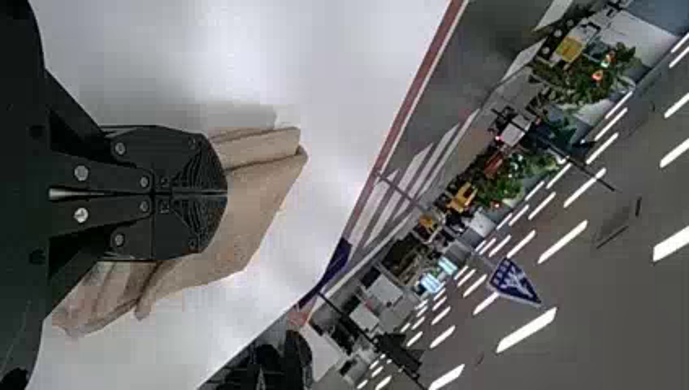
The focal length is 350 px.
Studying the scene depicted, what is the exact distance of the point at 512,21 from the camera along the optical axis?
13.404 feet

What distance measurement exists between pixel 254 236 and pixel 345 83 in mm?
207

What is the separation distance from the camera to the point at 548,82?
759.4cm

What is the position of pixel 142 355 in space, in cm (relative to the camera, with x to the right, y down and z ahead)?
(-25.7, 20.5, 44.2)

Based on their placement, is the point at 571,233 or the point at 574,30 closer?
the point at 571,233

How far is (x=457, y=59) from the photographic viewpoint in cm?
341.5

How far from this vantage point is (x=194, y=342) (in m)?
0.55

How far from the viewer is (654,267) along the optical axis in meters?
3.49

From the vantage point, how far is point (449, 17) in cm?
263.1

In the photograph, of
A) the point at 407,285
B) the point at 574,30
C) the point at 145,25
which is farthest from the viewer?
the point at 407,285

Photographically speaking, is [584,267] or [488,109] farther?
[488,109]

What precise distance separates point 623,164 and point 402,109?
19.096 feet

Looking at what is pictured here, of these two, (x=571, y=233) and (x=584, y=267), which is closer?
(x=584, y=267)

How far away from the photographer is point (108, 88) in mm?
199

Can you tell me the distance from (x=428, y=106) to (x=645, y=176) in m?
4.12

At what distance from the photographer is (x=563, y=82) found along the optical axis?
7.51 metres

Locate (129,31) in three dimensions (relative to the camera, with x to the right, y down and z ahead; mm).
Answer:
(-116, -87, 187)

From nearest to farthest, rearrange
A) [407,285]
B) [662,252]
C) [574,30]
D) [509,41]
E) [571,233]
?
[662,252], [509,41], [571,233], [574,30], [407,285]

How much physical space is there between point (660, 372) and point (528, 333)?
2415mm

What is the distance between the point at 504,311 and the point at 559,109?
17.083ft

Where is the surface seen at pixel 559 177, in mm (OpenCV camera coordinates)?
(5801, -419, 9426)

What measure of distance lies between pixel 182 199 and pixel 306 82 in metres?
0.17

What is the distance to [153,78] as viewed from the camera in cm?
21.5
